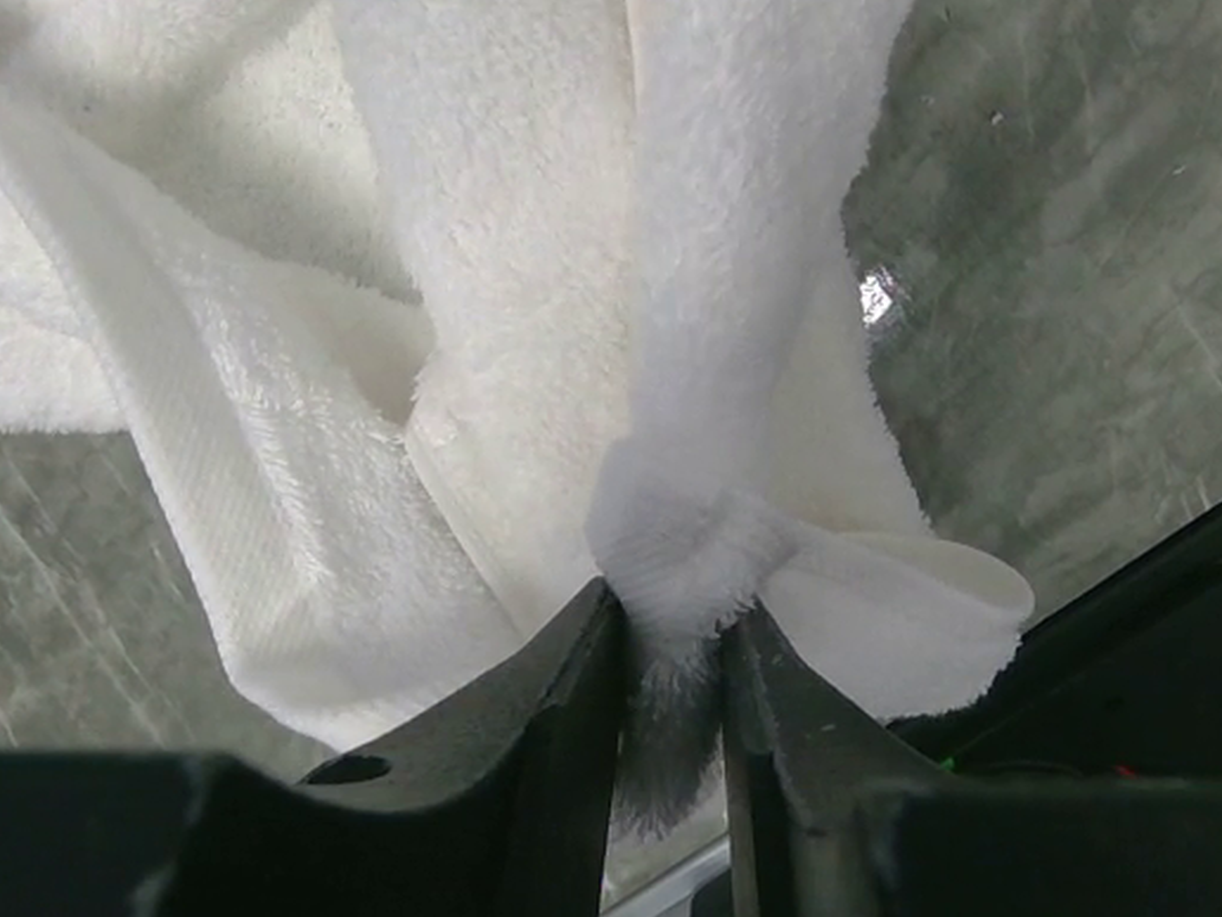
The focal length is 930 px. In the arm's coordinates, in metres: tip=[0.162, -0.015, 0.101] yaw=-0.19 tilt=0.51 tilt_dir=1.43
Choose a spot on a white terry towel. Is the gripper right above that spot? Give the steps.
White terry towel: pixel (515, 171)
Where the gripper would land: (672, 601)
Gap right in the picture ≈ -0.032 m
Gap up in the picture ≈ 0.063 m
Picture right, in the arm's axes = (cos(yaw), sin(yaw)) = (cos(-0.19), sin(-0.19)) = (0.982, -0.189)
Picture up, in the arm's axes = (-sin(yaw), cos(yaw)) = (0.189, 0.982)
Move = gap right · picture right + gap up · picture up = -0.032 · (0.982, -0.189) + 0.063 · (0.189, 0.982) = (-0.020, 0.068) m
Goal = tip + move = (0.162, -0.015) + (-0.020, 0.068) = (0.142, 0.053) m
Length of the move = √((-0.020)² + 0.068²) = 0.071 m
Lined up (within 0.02 m)? 0.071 ≥ 0.02, so no
